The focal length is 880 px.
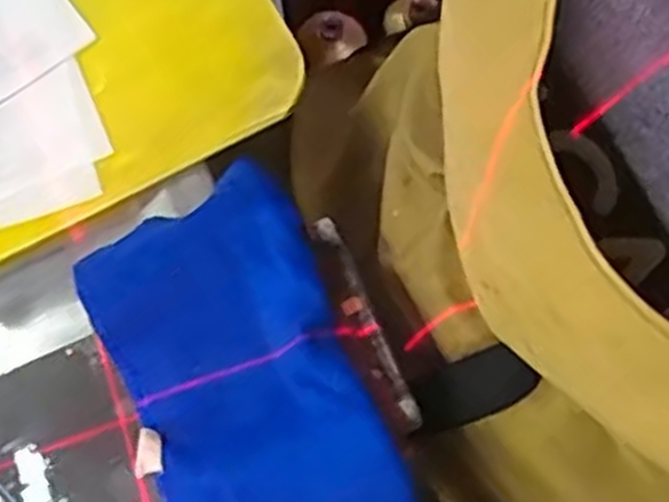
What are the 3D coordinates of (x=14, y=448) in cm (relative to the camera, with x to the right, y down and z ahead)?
(-14.7, 9.1, 39.9)

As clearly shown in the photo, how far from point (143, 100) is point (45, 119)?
52 millimetres

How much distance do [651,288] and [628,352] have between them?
2.3cm

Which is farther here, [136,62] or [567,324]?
[136,62]

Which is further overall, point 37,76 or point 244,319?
point 37,76

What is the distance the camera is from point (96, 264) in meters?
0.39

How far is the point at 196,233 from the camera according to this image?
37.8 cm

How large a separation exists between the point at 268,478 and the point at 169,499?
0.04 m

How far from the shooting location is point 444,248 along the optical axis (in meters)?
0.44

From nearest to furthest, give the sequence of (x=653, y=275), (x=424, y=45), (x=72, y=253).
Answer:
1. (x=653, y=275)
2. (x=72, y=253)
3. (x=424, y=45)

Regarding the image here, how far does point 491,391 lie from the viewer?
0.42 meters

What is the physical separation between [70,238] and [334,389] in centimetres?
16.7

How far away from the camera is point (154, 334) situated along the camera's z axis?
37.2 centimetres

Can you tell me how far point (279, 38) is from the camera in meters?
0.48

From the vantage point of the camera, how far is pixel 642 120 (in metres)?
0.24

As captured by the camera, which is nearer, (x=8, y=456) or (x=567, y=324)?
(x=567, y=324)

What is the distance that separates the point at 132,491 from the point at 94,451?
1.04 inches

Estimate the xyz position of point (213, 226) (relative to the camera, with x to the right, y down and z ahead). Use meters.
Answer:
(-0.052, -0.010, 0.379)

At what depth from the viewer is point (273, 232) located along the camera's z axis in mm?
378

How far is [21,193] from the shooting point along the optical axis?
445 millimetres

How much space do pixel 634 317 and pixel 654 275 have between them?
33 millimetres

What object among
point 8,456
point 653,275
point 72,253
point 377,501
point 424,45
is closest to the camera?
point 653,275

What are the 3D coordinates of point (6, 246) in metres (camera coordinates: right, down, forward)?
(-0.165, -0.002, 0.440)
